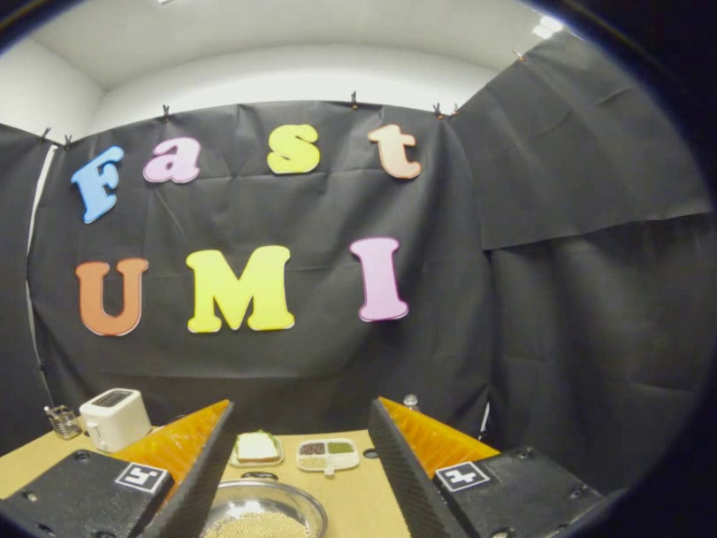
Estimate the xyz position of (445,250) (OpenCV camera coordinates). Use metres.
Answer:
(0.322, -0.079, 1.018)

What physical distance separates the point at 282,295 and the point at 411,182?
69.0 cm

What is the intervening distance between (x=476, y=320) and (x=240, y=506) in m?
0.962

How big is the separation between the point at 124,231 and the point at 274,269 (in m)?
0.596

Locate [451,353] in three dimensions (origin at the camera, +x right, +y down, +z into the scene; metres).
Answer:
(0.345, 0.329, 0.946)

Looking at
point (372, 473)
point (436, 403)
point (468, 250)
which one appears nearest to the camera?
point (372, 473)

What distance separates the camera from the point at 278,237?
0.939 metres

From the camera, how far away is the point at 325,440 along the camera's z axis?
25.69 inches

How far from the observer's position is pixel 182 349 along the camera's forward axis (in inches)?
30.45

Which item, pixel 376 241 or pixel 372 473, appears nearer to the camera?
pixel 372 473

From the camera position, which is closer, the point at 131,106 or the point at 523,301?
the point at 523,301

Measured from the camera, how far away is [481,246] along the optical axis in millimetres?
1033

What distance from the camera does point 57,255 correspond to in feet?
1.904

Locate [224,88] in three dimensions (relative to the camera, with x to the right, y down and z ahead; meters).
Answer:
(-0.657, -1.176, 1.157)

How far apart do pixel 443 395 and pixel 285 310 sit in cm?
67.0

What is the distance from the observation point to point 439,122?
3.812ft

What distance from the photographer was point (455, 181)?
3.537 ft

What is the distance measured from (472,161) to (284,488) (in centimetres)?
135.3

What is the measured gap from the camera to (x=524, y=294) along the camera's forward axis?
82.4 cm

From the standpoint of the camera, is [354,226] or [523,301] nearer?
[523,301]

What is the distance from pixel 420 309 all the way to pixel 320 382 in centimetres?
44.0

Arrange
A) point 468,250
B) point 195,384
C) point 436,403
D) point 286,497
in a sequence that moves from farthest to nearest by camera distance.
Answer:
point 468,250 > point 436,403 > point 195,384 > point 286,497

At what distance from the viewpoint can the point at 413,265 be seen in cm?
97.9
